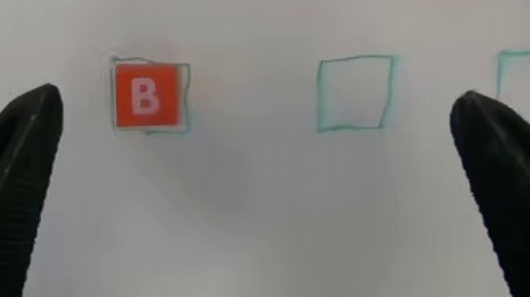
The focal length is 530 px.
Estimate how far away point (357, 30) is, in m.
0.28
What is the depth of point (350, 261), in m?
0.32
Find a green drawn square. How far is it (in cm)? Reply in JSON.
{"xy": [327, 124], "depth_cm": 29.3}
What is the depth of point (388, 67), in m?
0.29
